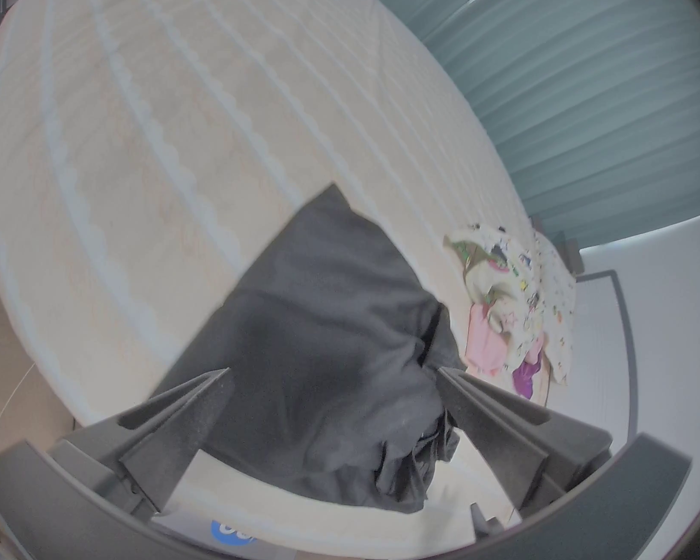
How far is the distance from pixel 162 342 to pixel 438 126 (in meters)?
0.611

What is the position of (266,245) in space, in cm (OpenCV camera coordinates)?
(-6.5, -2.7, 16.4)

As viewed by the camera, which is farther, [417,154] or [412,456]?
[417,154]

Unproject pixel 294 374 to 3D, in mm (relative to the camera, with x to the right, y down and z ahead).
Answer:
(-38, 66, 146)

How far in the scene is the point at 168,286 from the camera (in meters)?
0.117

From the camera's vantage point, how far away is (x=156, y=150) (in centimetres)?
11.4

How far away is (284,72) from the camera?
19.5 centimetres

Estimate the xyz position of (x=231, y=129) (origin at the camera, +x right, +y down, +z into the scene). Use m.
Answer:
(-0.103, -0.132, 0.154)

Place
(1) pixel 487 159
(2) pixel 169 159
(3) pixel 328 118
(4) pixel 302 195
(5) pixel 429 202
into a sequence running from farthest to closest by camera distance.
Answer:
1. (1) pixel 487 159
2. (5) pixel 429 202
3. (3) pixel 328 118
4. (4) pixel 302 195
5. (2) pixel 169 159

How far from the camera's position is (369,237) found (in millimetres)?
205

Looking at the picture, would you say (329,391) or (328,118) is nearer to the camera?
(329,391)

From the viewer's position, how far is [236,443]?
0.119m

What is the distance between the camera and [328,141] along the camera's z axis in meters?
0.220

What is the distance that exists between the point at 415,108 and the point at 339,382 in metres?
0.513

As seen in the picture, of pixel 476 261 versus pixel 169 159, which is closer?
pixel 169 159

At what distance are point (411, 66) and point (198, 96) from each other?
24.88 inches

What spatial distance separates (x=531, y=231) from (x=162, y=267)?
1399 mm

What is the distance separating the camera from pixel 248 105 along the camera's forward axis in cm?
16.6

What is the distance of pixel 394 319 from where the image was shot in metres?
0.209

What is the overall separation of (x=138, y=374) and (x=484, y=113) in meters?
1.696

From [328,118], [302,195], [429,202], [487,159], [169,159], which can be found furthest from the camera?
[487,159]

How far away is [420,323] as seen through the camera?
0.241 metres

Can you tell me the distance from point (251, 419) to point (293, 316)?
7.8cm
